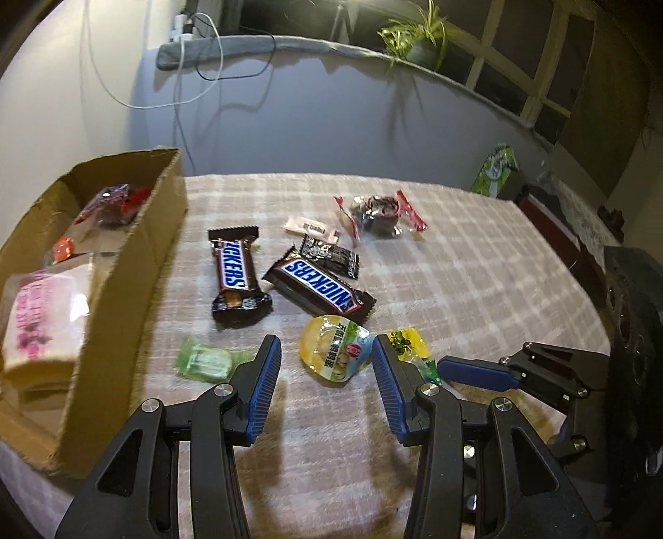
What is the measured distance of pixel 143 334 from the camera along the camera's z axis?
138 millimetres

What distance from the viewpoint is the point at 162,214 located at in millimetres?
159

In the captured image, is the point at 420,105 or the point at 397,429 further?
the point at 420,105

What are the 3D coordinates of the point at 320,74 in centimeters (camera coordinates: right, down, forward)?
(-1.5, -50.8, 49.9)

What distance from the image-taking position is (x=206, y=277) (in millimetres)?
180

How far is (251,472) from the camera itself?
0.102m

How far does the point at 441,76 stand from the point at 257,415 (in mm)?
856

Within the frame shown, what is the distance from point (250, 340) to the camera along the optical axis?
15.6cm

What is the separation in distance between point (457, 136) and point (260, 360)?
90.9 centimetres

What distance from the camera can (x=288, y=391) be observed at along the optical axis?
139mm

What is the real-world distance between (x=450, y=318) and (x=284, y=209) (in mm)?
187

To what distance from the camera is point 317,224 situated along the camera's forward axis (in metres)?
0.234

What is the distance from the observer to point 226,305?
157mm

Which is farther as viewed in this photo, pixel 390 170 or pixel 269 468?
pixel 390 170

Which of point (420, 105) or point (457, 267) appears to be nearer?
point (457, 267)

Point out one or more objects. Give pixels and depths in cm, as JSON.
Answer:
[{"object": "cardboard box", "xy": [137, 265], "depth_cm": 12.5}, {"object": "round yellow jelly cup", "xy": [335, 350], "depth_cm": 14.6}]

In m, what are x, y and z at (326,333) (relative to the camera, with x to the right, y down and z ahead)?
(0.000, 0.035, 0.153)

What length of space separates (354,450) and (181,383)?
109 mm
